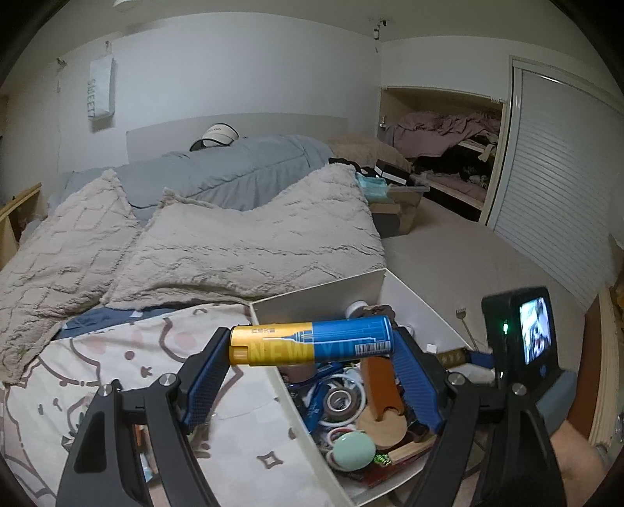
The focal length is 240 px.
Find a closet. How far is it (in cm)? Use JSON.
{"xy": [462, 176], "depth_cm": 103.4}
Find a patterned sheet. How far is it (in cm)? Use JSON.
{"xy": [252, 446], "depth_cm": 26.2}
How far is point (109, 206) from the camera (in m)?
0.525
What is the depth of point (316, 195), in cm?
59.8
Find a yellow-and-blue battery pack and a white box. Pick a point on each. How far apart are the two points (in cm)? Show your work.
Yellow-and-blue battery pack: at (354, 338), depth ≈ 10.7 cm
White box: at (326, 302), depth ≈ 41.9 cm
Difference in the image plane ≈ 2.9 cm
Depth difference = 41.9 - 10.7 = 31.2 cm
Total distance = √(difference in the image plane² + depth difference²) = √(2.9² + 31.2²) = 31.3 cm
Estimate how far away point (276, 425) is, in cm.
29.4
